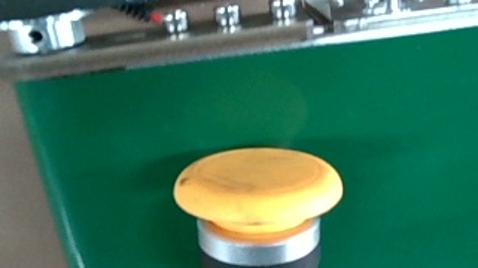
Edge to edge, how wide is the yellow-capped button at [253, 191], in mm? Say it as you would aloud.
thirty-eight millimetres

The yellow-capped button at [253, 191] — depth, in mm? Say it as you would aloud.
one hundred twenty-seven millimetres

